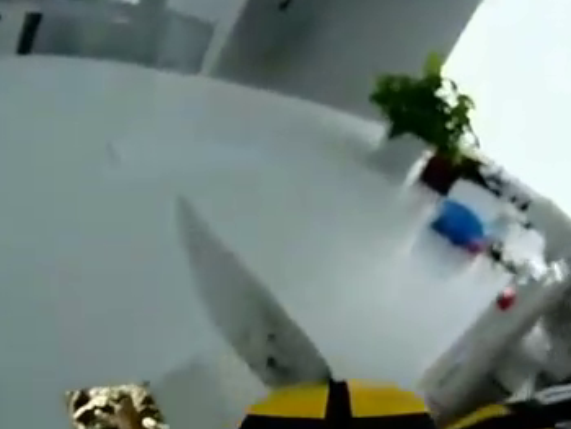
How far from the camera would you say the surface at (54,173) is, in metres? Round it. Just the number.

0.35

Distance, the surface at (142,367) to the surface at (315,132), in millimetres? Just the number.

881

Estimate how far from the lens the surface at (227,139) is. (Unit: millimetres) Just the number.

655

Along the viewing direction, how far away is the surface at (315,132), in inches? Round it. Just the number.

39

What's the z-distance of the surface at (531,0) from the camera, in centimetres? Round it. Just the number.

162

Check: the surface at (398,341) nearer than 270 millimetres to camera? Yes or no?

no

